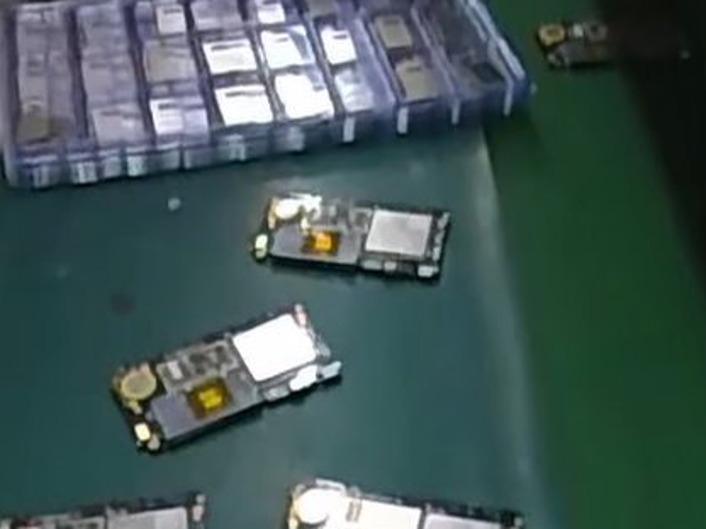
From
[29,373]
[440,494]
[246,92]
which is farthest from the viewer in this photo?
[246,92]

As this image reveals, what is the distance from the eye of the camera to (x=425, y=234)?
0.779 meters

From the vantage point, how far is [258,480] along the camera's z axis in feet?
2.213

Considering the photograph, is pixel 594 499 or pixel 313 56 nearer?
pixel 594 499

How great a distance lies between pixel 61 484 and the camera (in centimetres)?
67.2

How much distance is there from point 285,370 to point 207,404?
0.048 meters

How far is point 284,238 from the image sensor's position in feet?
2.560

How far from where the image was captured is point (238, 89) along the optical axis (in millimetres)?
840

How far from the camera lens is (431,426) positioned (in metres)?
0.697

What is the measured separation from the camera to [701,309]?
732 mm

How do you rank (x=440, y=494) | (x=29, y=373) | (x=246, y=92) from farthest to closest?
(x=246, y=92)
(x=29, y=373)
(x=440, y=494)

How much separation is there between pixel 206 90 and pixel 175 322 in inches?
6.78

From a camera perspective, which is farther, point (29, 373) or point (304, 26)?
point (304, 26)

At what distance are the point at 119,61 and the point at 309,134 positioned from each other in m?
0.145

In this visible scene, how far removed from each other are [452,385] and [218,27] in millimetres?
321

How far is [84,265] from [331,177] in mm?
169

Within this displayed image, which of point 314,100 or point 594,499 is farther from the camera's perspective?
point 314,100

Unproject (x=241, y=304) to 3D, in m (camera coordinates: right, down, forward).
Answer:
(-0.067, 0.024, 0.769)

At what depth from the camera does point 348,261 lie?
2.528 ft

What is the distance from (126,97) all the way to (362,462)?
0.310 meters

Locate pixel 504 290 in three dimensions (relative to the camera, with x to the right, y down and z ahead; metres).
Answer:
(0.093, 0.016, 0.766)

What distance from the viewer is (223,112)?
83.1 centimetres

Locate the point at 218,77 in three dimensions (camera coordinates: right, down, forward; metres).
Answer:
(-0.092, -0.128, 0.847)
